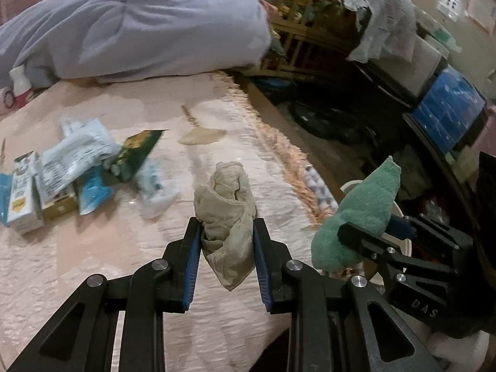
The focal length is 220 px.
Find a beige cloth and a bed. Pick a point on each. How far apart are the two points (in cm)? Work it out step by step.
Beige cloth: pixel (226, 217), depth ≈ 9.8 cm
Bed: pixel (106, 260), depth ≈ 19.7 cm
Difference in the image plane ≈ 15.1 cm
Depth difference = 19.7 - 9.8 = 9.9 cm
Total distance = √(difference in the image plane² + depth difference²) = √(15.1² + 9.9²) = 18.1 cm
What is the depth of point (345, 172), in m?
1.04
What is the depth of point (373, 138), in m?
1.19
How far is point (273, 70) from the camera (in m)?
1.09
